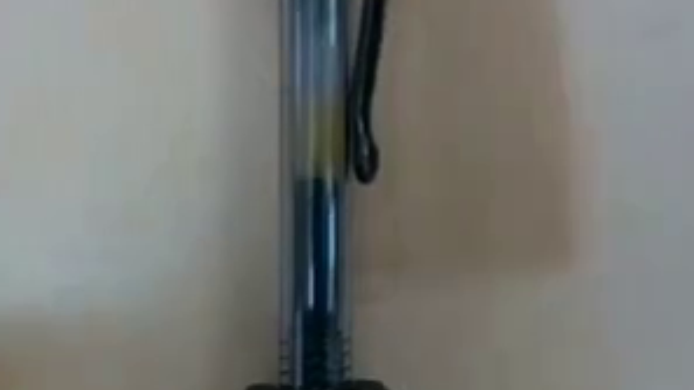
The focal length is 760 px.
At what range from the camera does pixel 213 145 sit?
0.313 ft

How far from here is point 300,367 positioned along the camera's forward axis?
90 mm

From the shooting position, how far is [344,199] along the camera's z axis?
93 mm

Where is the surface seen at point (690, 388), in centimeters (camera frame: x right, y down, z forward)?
(4.4, 2.5, 10.2)

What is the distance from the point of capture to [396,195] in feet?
0.32

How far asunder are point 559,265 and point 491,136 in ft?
0.06

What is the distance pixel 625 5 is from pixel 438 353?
48 millimetres

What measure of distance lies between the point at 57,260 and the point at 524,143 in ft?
0.20

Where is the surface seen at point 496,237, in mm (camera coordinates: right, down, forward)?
(19, 6, 99)

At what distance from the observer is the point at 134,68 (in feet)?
0.31

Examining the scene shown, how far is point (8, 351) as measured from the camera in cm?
9.2

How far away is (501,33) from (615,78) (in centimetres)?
1.5

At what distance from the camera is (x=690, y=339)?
102 mm

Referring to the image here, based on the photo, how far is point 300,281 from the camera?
0.09 meters
